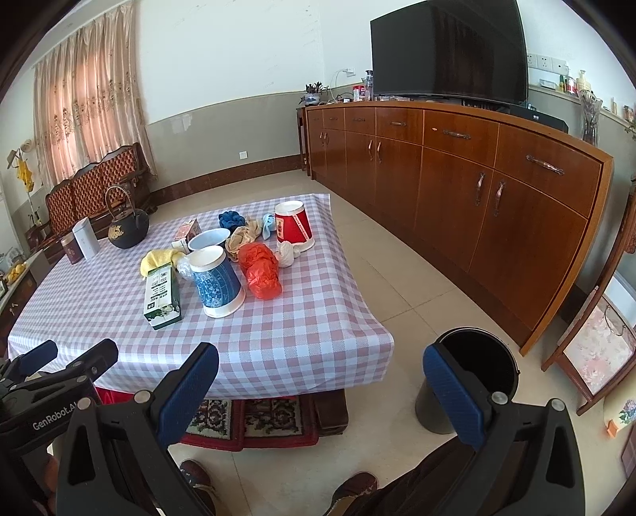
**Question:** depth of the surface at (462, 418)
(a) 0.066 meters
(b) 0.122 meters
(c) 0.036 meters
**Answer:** a

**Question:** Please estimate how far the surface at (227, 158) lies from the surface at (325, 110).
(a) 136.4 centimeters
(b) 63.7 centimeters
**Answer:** a

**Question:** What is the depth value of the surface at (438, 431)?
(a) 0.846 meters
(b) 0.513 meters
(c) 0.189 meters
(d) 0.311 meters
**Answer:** b

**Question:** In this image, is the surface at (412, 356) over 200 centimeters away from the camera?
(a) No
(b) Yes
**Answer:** a

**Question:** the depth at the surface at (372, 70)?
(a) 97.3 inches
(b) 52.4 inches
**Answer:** b

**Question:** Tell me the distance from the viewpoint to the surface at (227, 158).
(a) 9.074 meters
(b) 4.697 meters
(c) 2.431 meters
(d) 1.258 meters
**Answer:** c

